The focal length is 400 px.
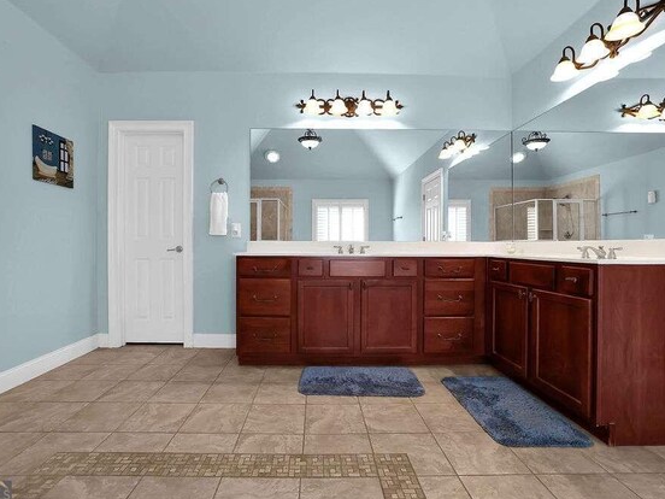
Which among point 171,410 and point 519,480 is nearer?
point 519,480

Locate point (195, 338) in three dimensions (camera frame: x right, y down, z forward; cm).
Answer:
(-122, 79, 354)

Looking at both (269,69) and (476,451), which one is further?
(269,69)

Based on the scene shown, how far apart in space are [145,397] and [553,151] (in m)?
3.29

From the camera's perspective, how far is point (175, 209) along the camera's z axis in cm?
358

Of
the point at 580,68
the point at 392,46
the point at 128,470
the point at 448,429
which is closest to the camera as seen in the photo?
the point at 128,470

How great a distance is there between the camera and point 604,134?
2619mm

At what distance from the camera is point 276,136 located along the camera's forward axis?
3.55m

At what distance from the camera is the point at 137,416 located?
2.13 metres

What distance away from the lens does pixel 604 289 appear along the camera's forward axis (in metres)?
1.92

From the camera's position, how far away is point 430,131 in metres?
3.62

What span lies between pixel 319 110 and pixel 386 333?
1985 mm

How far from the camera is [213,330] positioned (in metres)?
3.56

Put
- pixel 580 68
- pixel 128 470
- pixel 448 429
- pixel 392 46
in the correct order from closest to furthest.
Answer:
pixel 128 470 → pixel 448 429 → pixel 580 68 → pixel 392 46

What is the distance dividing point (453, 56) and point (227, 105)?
6.60 ft

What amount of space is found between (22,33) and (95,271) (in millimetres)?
1856

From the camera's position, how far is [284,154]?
3.54 m

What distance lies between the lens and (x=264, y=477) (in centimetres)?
160

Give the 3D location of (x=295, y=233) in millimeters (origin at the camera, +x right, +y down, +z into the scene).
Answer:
(-329, -144, 3538)

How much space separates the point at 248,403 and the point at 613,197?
8.38 feet

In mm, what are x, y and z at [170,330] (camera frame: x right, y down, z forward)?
(-1479, 740, 3607)

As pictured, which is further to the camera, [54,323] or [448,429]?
[54,323]

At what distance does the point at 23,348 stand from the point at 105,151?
177 cm
